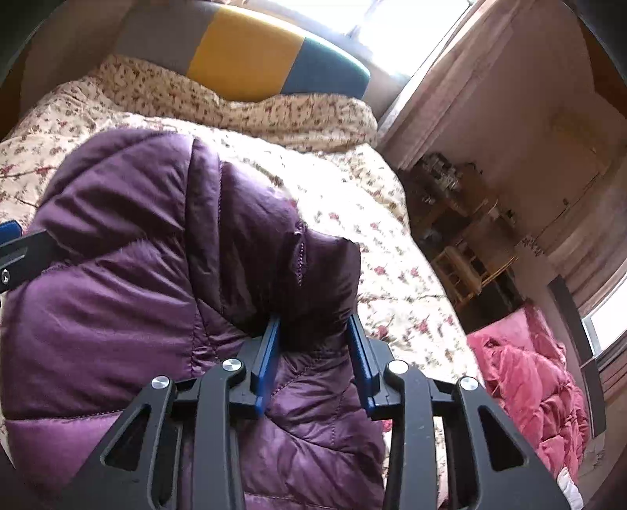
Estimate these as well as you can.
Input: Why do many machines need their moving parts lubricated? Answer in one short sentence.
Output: Lubrication reduces friction and wear between parts that rub together.
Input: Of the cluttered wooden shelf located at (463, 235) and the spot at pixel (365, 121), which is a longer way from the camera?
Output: The cluttered wooden shelf located at (463, 235).
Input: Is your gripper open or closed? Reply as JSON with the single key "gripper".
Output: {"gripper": "open"}
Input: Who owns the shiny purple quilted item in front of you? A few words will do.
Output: Can't tell from the photo.
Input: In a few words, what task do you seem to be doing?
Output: Handling or folding a puffy garment
